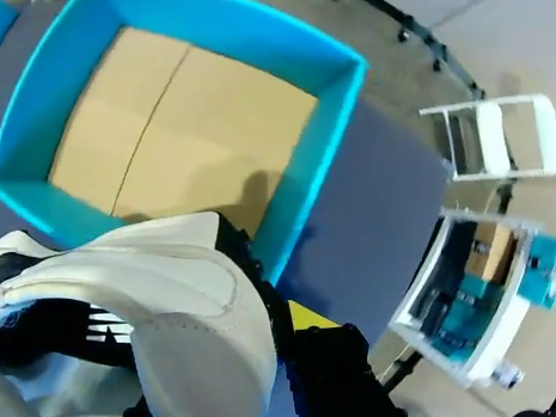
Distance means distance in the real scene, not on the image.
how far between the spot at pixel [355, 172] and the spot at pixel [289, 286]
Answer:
approximately 20.6 cm
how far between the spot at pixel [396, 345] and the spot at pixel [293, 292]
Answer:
approximately 158.5 cm
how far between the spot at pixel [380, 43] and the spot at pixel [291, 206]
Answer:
approximately 153.5 cm
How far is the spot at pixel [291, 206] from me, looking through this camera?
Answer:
approximately 26.0 cm
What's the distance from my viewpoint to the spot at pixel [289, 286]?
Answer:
approximately 37.9 cm
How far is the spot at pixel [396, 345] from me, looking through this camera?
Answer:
approximately 144.8 cm
